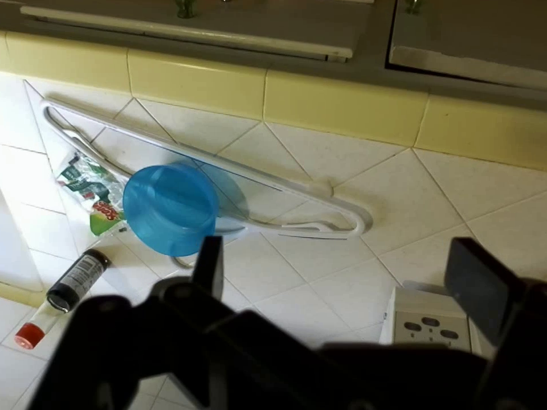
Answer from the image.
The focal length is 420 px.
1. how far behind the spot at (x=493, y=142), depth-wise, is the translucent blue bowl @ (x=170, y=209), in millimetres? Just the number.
90
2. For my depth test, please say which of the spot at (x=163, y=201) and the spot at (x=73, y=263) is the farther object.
spot at (x=73, y=263)
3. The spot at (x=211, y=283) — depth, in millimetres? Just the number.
126
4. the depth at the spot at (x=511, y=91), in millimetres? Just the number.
432
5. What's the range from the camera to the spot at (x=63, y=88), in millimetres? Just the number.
487
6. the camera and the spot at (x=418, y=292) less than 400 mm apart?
no
